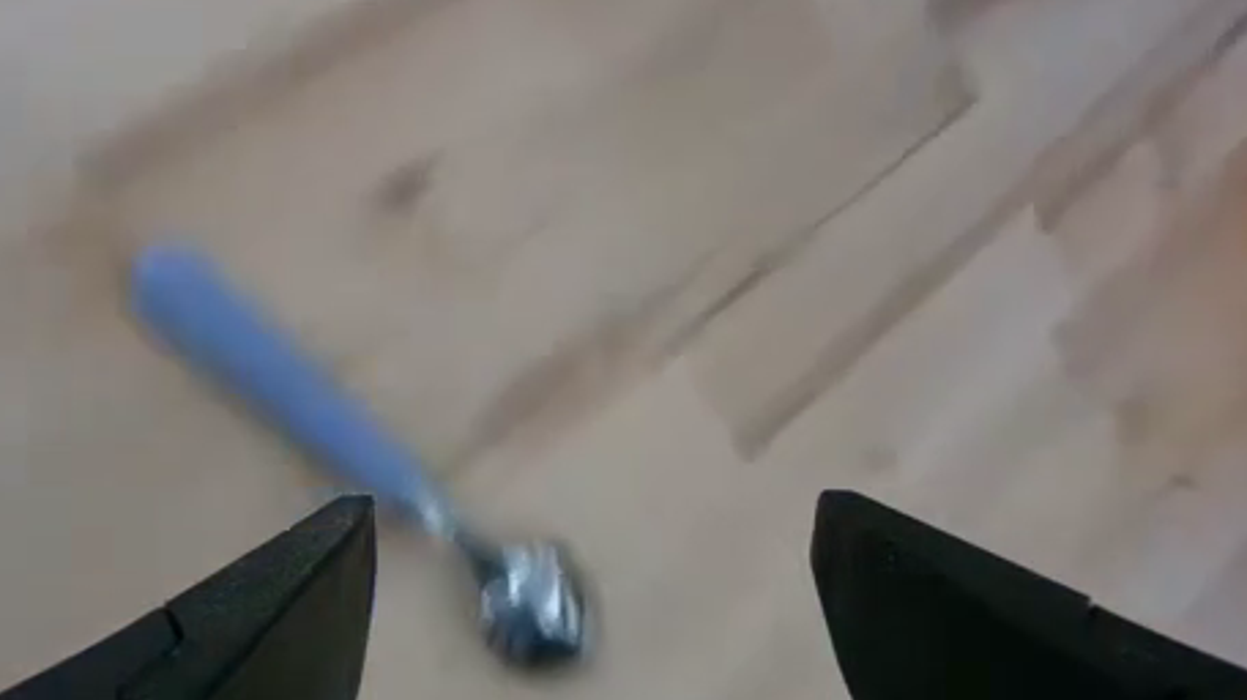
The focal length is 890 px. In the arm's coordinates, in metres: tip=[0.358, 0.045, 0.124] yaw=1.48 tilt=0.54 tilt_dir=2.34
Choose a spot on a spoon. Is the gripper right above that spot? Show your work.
Spoon: pixel (351, 447)
Going straight down, the gripper lands at: (375, 473)
Gap right in the picture ≈ -0.007 m
Gap up in the picture ≈ 0.007 m
Picture right, in the arm's axes = (cos(yaw), sin(yaw)) = (cos(1.48), sin(1.48)) = (0.091, 0.996)
Picture up, in the arm's axes = (-sin(yaw), cos(yaw)) = (-0.996, 0.091)
Move = gap right * picture right + gap up * picture up = -0.007 * (0.091, 0.996) + 0.007 * (-0.996, 0.091) = (-0.008, -0.006) m
New position = tip + move = (0.358, 0.045) + (-0.008, -0.006) = (0.350, 0.039) m
Distance to move = sqrt((-0.008)^2 + (-0.006)^2) = 0.010 m
Lined up (within 0.02 m)? 0.010 < 0.02, so yes
